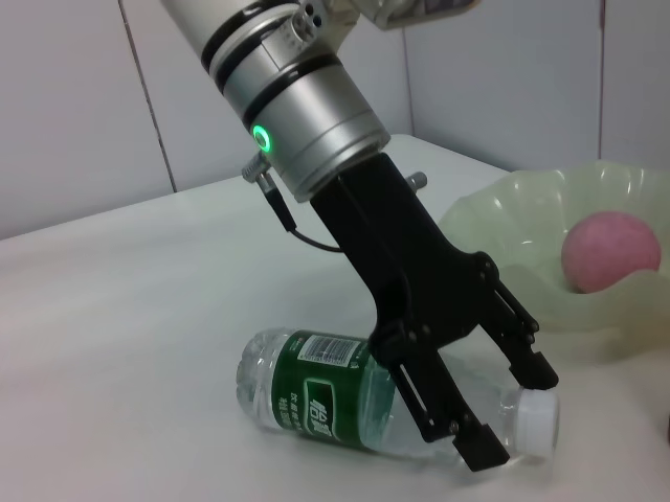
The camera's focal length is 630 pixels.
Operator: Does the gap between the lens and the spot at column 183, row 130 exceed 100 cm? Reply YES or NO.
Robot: NO
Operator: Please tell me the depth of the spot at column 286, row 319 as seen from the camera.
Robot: 51.4 cm
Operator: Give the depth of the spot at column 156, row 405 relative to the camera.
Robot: 43.6 cm
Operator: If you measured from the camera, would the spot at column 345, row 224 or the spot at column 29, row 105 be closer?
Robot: The spot at column 345, row 224
